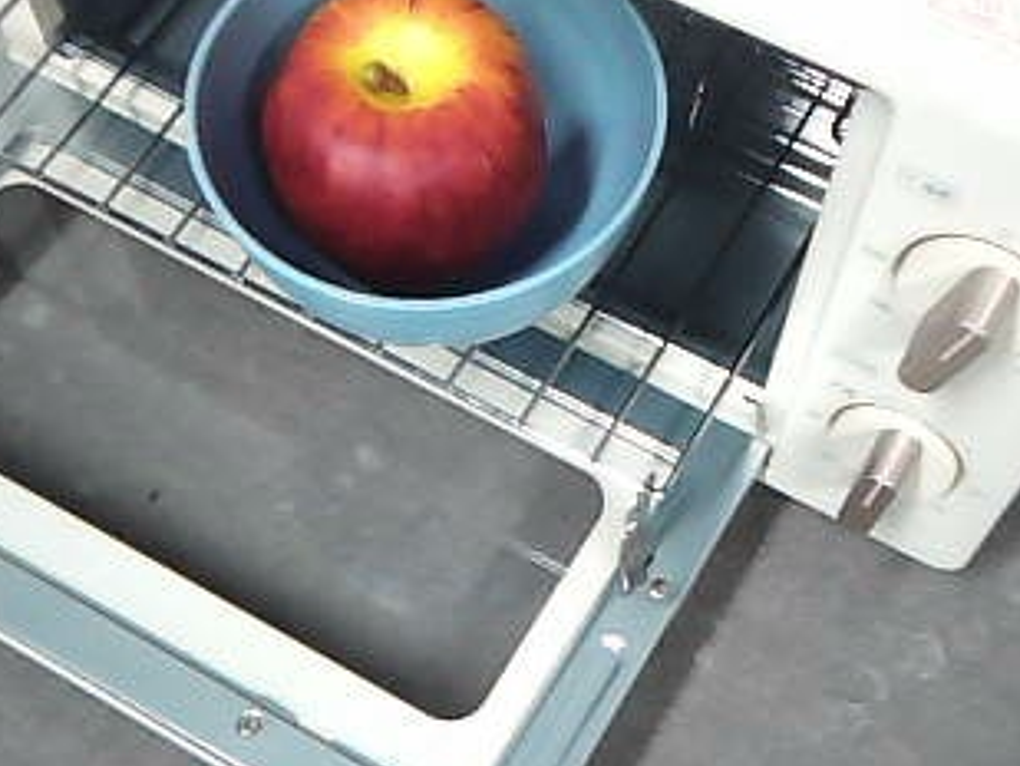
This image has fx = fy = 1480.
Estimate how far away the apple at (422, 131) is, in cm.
37.5
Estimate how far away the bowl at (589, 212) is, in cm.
36.3
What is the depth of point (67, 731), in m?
0.44
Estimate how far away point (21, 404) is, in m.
0.49
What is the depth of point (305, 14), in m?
0.38
